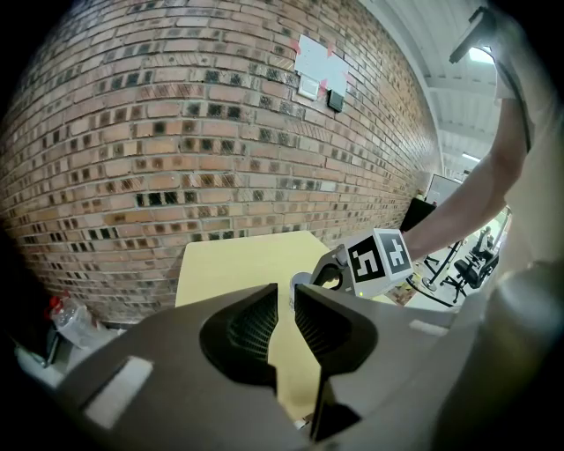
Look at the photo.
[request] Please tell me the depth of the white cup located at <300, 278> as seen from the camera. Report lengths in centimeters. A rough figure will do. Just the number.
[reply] 32
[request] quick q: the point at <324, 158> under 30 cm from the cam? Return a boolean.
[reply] False
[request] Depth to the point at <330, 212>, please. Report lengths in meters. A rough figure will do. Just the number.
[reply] 0.81
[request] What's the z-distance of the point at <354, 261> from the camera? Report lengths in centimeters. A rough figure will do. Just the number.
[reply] 17
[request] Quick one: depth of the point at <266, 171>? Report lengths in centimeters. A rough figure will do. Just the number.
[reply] 51
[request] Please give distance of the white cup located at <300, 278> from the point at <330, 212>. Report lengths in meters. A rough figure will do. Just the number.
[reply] 0.59
